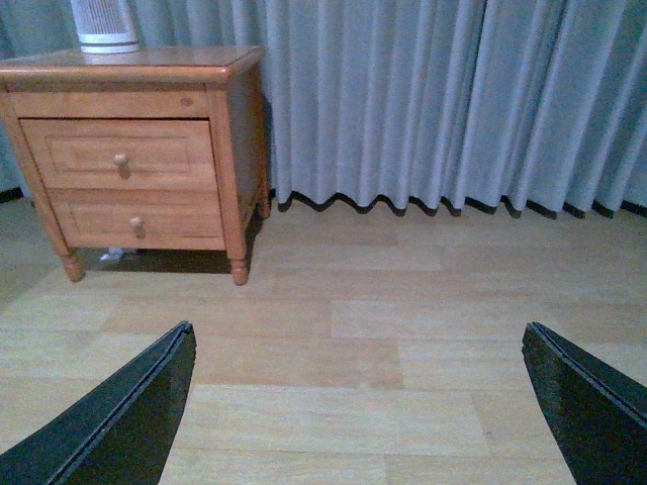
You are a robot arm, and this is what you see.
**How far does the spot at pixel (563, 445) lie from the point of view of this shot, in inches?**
3.4 inches.

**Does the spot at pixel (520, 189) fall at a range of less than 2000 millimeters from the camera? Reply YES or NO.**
YES.

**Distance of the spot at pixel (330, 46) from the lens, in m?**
1.047 meters.

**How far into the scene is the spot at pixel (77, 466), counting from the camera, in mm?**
60 millimeters.

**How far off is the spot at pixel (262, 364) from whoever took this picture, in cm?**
78.8 centimeters.

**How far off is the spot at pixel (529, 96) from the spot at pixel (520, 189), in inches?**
11.2 inches.

